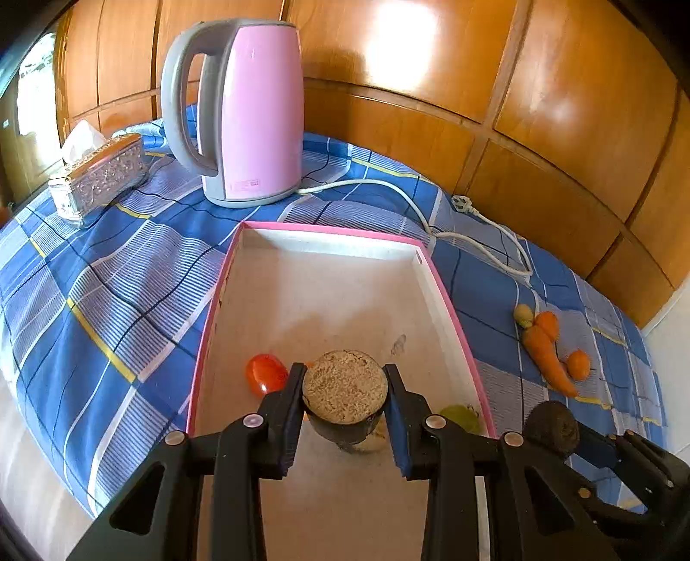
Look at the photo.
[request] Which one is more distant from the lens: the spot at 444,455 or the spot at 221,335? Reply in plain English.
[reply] In terms of distance to the camera, between the spot at 444,455 and the spot at 221,335 the larger belongs to the spot at 221,335.
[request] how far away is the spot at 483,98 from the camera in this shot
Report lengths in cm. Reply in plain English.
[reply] In camera coordinates, the spot at 483,98 has a depth of 28.8 centimetres.
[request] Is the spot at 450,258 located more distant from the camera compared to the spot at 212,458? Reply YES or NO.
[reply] YES
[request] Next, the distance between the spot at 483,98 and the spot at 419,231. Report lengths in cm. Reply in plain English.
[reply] The vector from the spot at 483,98 to the spot at 419,231 has a length of 28.0 centimetres.
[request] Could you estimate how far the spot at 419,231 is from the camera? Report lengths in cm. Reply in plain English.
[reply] The image puts the spot at 419,231 at a depth of 30.0 centimetres.
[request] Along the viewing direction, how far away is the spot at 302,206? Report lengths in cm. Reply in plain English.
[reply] The image puts the spot at 302,206 at a depth of 30.3 centimetres.
